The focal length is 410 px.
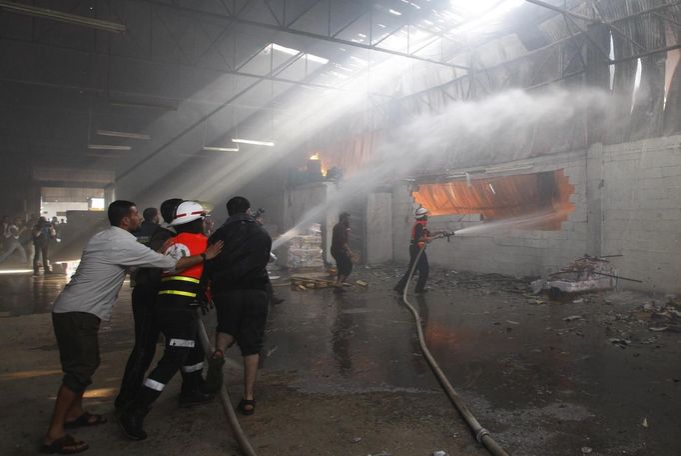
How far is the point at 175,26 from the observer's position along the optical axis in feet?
40.3

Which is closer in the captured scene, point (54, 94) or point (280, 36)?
point (280, 36)

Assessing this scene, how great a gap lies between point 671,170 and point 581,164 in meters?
1.75

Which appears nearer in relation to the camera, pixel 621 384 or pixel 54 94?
pixel 621 384

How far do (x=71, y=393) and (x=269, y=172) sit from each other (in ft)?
63.9

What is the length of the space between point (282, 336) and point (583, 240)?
7.36 metres

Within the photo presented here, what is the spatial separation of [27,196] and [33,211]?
0.69 metres

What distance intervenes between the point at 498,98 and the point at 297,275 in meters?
7.88

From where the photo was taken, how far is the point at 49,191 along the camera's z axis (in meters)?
19.1

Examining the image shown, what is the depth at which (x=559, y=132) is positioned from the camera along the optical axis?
9.98 m

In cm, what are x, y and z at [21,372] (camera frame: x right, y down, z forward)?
(-339, 153, 431)

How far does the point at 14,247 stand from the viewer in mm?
15156

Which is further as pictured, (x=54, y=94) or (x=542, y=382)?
(x=54, y=94)

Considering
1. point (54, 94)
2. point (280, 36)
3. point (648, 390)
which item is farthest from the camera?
point (54, 94)

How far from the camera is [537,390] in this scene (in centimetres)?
378

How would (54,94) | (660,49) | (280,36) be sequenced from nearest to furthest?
(660,49), (280,36), (54,94)

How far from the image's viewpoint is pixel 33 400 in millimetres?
3602

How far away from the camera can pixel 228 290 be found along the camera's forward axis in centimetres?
328

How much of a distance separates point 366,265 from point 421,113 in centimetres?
607

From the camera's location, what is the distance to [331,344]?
17.5 ft

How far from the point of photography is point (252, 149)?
2167cm

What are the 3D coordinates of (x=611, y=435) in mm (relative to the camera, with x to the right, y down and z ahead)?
(1971, 1506, 2951)

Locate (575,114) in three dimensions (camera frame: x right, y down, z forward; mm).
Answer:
(5638, -2717, 9734)
